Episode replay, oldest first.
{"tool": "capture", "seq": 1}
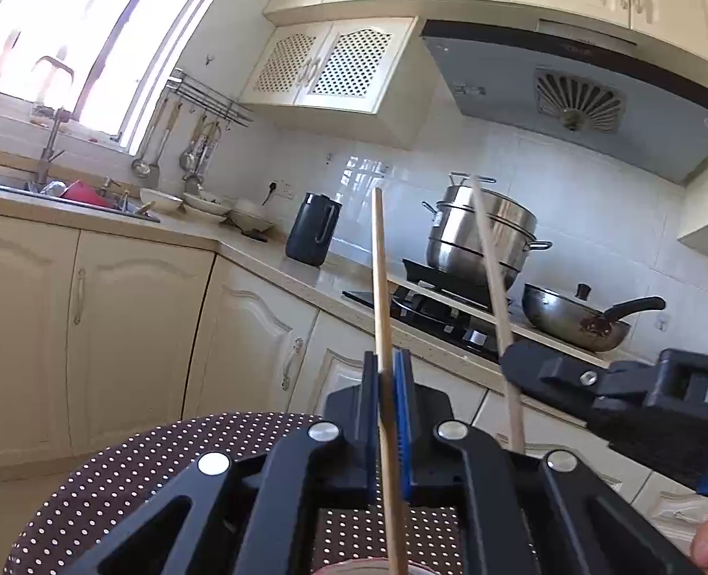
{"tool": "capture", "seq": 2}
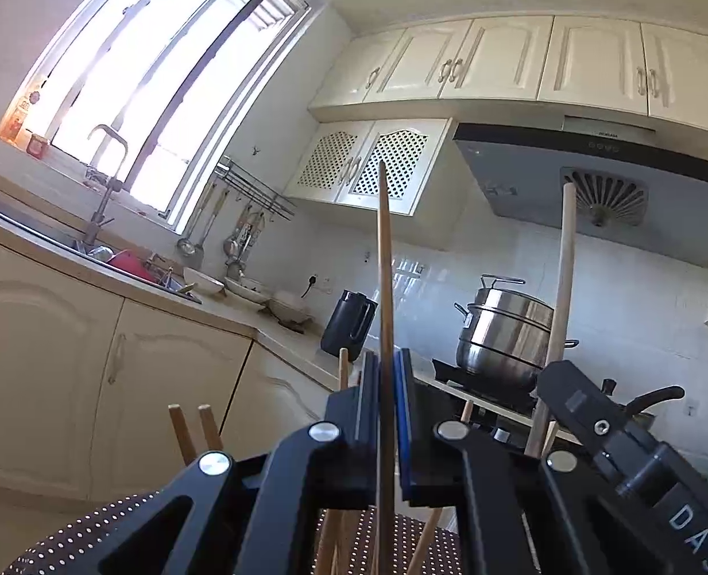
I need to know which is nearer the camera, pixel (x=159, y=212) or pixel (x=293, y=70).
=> pixel (x=159, y=212)
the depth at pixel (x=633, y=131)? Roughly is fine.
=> approximately 78 cm
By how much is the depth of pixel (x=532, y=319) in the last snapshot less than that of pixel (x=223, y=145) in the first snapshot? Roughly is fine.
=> 64 cm
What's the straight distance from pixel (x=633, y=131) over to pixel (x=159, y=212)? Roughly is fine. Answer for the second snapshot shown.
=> approximately 182 cm
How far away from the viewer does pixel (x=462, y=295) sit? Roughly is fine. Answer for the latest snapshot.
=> approximately 132 cm
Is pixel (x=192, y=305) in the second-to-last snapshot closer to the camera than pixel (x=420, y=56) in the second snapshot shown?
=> yes
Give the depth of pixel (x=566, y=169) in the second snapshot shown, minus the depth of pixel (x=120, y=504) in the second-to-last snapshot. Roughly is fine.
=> 67 cm
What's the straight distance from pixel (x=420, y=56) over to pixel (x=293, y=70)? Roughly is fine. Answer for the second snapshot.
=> approximately 65 cm
